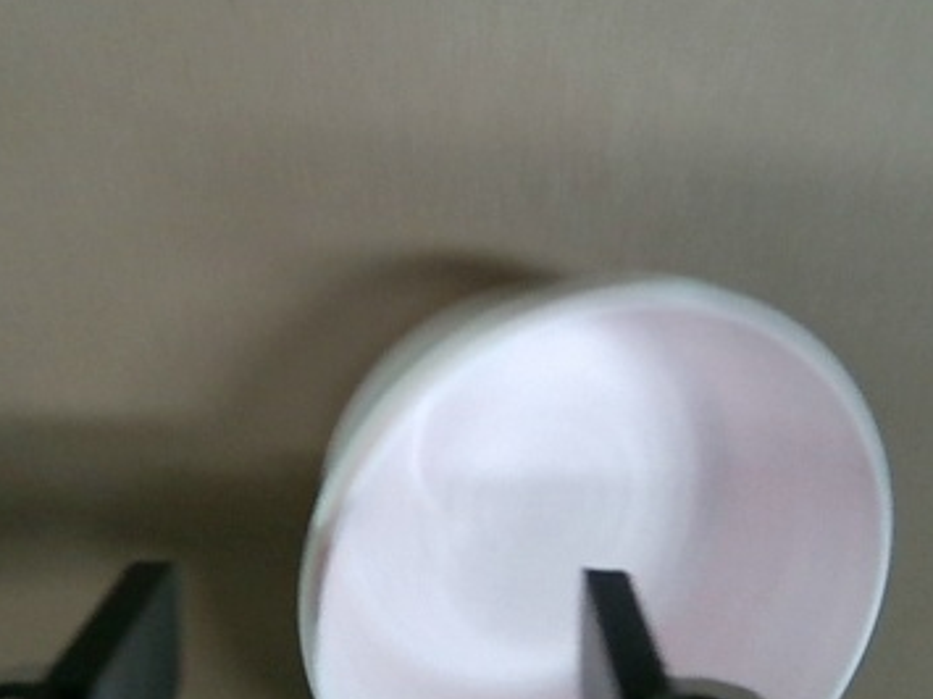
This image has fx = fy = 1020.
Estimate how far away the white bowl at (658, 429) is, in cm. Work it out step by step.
True span ~ 12.6 cm
Edge pixels: (310, 682), (867, 409)
Apparent span = sqrt((867 - 310)**2 + (682 - 409)**2) = 620 px
Distance = focal length * true span / apparent span = 1020 * 12.6 / 620 = 20.7 cm
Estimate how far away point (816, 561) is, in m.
0.218
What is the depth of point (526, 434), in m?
0.221
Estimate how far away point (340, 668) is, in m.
0.194
